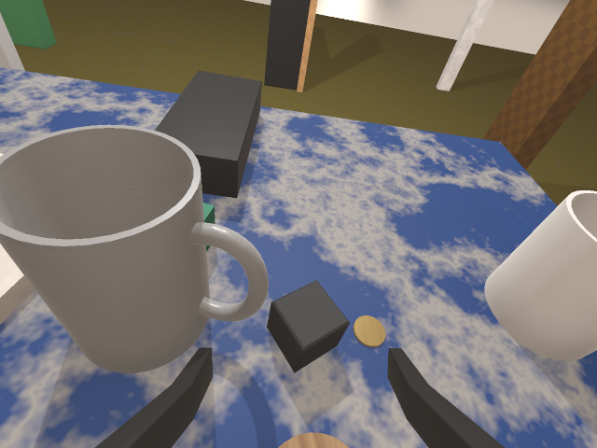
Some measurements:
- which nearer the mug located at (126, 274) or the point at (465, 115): the mug located at (126, 274)
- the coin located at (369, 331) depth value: 21.8 cm
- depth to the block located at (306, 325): 17.9 cm
